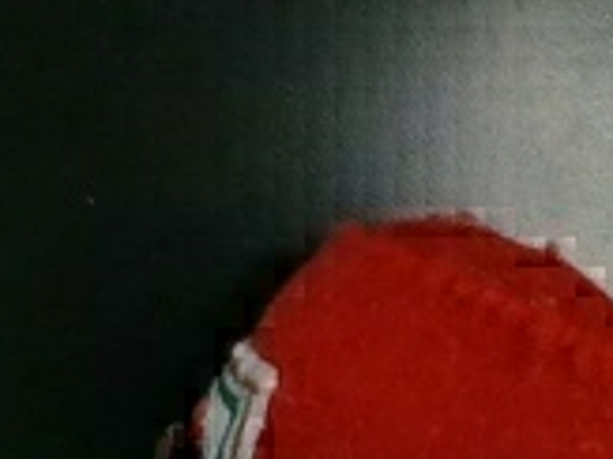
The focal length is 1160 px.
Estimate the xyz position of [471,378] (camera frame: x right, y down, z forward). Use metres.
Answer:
(0.022, 0.020, 0.157)

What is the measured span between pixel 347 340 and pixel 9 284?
5.9 centimetres

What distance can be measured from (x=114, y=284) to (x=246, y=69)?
0.133 ft

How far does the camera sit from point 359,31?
0.629ft

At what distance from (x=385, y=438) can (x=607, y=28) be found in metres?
0.085

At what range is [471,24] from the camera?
0.195m

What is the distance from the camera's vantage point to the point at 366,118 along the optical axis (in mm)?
192

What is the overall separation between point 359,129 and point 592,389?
0.191 feet

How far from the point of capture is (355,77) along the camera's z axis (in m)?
0.192

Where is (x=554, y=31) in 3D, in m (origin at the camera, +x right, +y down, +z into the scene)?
(0.040, -0.032, 0.198)

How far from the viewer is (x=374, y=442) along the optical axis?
154 millimetres

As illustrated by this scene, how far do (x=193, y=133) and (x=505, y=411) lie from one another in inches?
2.64

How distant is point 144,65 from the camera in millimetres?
186

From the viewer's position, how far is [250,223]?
18.9 centimetres

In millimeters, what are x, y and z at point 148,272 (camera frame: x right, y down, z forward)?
(-26, 7, 186)

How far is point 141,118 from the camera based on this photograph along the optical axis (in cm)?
18.6

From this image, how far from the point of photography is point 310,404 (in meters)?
0.156

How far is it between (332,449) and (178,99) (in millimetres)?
65
